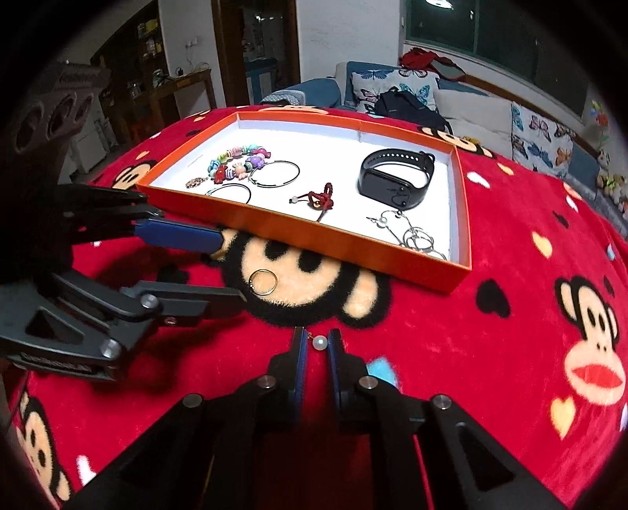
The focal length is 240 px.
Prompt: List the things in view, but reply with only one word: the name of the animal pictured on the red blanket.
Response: Monkey

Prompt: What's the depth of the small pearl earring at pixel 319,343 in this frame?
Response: 124 mm

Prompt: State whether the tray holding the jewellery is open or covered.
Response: Open

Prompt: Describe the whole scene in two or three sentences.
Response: A shallow orange-rimmed tray with a white inside sits on a red blanket patterned with cartoon monkeys and hearts, holding a black wristband, beaded jewellery and some rings or hoops. Black gripper fingers reach in from the left and the bottom, and the bottom pair is at a small pearl-like bead. Behind is a room with a sofa, patterned cushions and wooden furniture.

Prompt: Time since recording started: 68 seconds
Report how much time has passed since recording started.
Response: 68 seconds

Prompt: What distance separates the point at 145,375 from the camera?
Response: 107 mm

